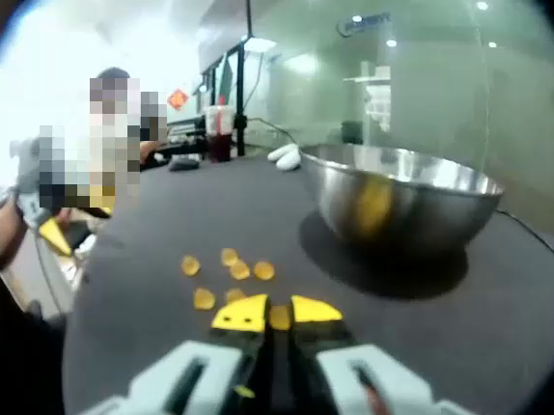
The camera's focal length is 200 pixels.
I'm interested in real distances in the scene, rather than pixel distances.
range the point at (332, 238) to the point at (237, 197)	177 millimeters
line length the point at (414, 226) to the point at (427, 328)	78 millimeters
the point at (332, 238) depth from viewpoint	210 millimeters
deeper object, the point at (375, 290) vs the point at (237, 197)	the point at (237, 197)
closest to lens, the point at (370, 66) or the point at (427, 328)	the point at (427, 328)
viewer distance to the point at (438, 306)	106 millimeters
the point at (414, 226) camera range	93 millimeters
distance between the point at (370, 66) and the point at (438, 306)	712 millimeters
